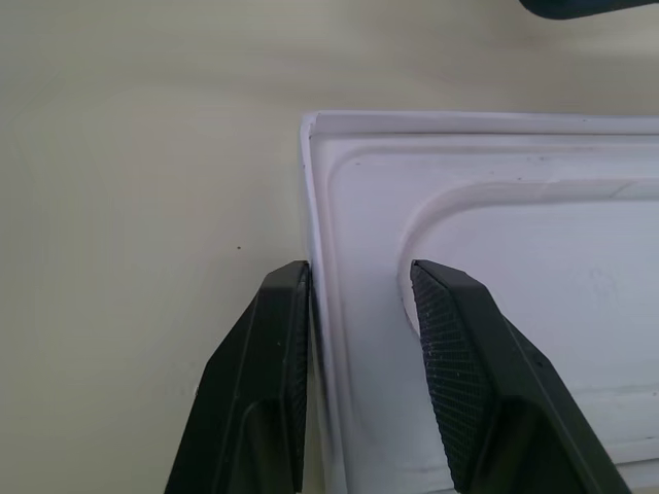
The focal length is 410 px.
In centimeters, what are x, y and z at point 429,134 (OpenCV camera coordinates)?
(3.1, -3.3, 11.8)

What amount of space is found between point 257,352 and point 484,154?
9.0 centimetres

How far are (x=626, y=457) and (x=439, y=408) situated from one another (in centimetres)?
5.7

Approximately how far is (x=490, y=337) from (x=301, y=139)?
70 millimetres

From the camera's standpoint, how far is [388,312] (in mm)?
99

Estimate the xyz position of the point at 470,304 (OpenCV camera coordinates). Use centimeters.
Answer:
(2.5, 1.0, 7.1)

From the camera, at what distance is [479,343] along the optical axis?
6.4 cm

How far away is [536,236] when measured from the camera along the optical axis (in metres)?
0.117

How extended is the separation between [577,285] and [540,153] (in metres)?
0.040

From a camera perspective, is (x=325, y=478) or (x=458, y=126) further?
(x=458, y=126)

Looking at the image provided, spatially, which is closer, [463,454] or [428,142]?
[463,454]

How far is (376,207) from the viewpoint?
0.360 feet

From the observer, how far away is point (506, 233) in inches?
4.58

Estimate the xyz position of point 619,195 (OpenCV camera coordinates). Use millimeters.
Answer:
(92, -16, 125)

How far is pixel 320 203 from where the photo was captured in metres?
0.106

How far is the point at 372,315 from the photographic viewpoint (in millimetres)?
98

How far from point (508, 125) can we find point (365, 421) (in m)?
0.093

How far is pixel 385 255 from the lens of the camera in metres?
0.105

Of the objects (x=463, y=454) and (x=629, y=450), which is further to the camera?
(x=629, y=450)

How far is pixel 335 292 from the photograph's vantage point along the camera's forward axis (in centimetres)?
9.8
